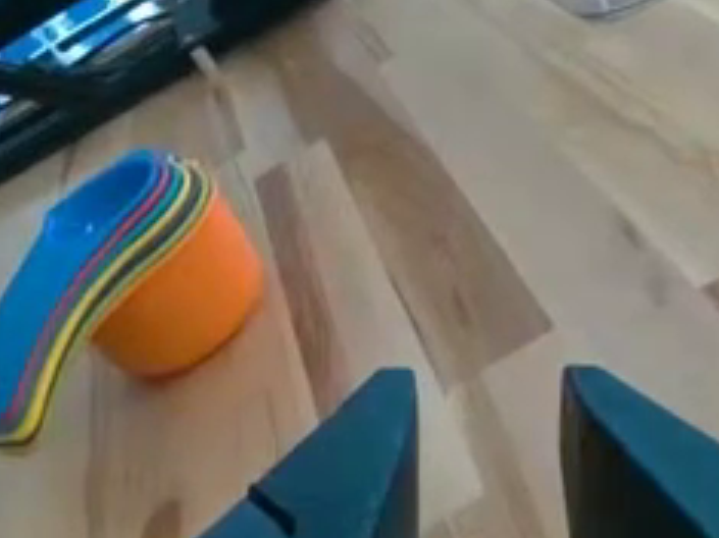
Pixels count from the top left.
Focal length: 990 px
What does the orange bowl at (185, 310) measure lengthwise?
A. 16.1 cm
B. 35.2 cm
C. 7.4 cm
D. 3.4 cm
C.
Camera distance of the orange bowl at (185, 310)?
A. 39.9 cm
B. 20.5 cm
A.
